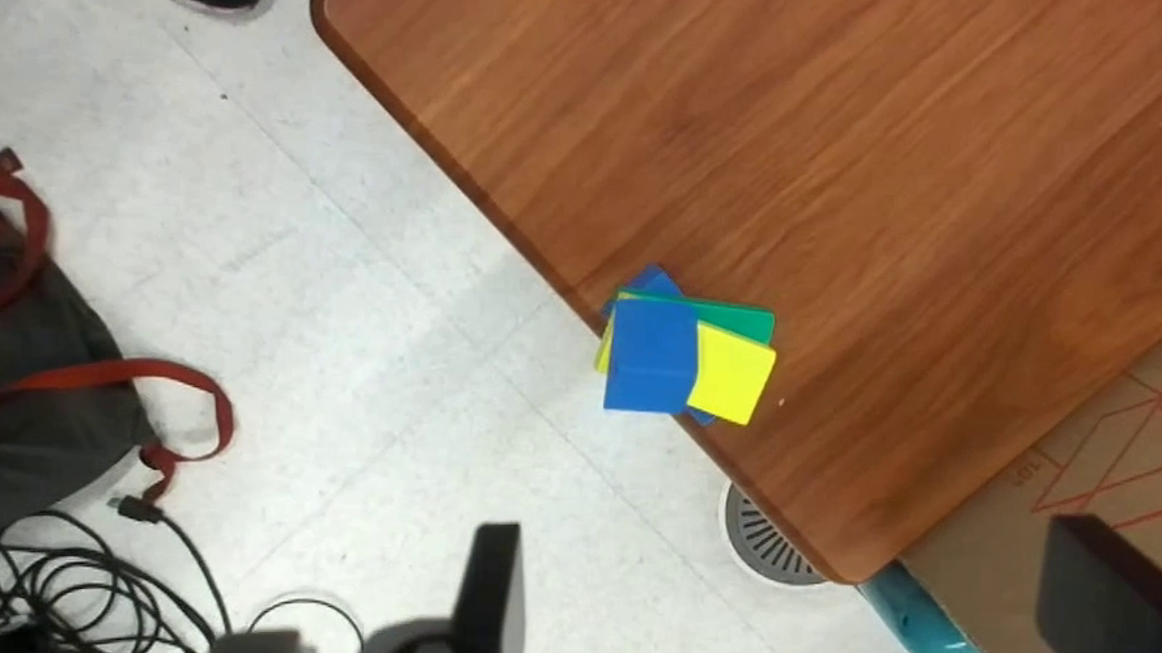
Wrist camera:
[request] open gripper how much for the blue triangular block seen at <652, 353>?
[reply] I'd put it at 0.030 meters.
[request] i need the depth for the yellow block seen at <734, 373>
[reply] Roughly 0.339 meters.
